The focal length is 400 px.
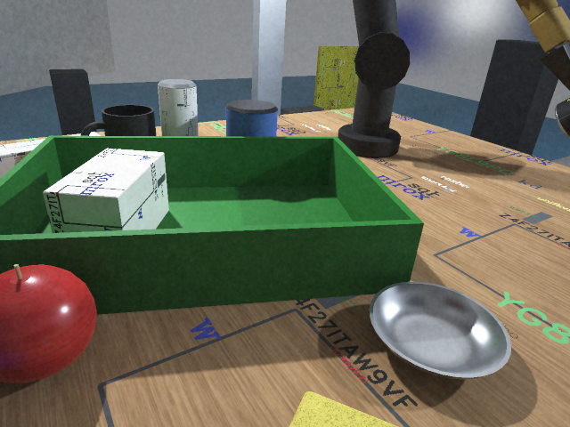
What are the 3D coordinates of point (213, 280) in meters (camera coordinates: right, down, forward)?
(-0.061, 0.057, 0.340)

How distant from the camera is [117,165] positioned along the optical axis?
422 mm

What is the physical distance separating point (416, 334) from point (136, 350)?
22.1cm

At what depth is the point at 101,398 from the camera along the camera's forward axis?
0.27m

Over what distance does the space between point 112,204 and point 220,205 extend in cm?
17.9

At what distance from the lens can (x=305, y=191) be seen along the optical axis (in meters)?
0.58

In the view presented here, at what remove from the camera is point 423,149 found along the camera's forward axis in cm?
80.4

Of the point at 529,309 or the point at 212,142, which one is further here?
the point at 212,142

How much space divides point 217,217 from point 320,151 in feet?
0.60

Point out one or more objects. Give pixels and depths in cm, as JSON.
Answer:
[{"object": "bowl", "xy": [439, 330], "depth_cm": 33.6}, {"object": "box", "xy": [110, 193], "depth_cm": 36.0}]

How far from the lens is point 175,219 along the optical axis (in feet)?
1.58

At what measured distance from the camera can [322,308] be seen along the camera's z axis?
14.10 inches

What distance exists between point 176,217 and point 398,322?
0.28 m

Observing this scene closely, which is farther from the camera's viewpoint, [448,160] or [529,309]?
[448,160]

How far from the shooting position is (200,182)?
0.56 meters

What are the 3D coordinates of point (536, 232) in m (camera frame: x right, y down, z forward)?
(0.320, 0.024, 0.511)

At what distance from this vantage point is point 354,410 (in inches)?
8.84

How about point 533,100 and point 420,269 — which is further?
point 533,100
